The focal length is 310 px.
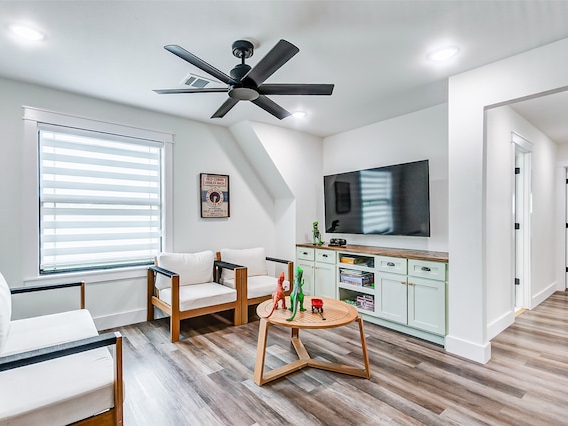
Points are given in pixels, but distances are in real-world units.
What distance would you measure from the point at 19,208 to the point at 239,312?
8.09 ft

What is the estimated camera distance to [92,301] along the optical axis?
10.9 ft

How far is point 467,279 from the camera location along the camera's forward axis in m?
2.78

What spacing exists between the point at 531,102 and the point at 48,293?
5.45 meters

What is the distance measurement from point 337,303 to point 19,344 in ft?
7.77

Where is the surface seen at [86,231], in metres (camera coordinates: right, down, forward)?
(-2.18, 0.20, 3.33)

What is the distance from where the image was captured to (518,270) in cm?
414

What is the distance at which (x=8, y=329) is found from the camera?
2.16 meters

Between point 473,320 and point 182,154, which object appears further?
point 182,154

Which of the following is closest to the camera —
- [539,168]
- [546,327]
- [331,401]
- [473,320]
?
[331,401]

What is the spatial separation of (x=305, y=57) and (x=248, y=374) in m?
2.58

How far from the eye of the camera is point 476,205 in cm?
272

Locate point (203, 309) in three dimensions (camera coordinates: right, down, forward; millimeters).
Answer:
(-874, 1043, 3308)

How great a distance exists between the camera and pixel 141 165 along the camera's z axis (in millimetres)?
3719

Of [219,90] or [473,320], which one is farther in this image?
[473,320]

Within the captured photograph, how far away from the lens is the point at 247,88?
2.08 meters

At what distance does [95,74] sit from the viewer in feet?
8.96

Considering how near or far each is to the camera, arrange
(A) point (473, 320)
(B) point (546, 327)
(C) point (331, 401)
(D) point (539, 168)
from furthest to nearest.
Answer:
(D) point (539, 168)
(B) point (546, 327)
(A) point (473, 320)
(C) point (331, 401)

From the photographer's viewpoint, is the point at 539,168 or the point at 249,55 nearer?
the point at 249,55

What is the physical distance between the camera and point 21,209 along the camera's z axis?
9.49 ft

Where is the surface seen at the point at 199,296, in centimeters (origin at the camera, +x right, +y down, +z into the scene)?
(-91, 90, 328)

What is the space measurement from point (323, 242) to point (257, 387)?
2.66m

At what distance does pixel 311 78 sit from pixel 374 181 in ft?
5.58
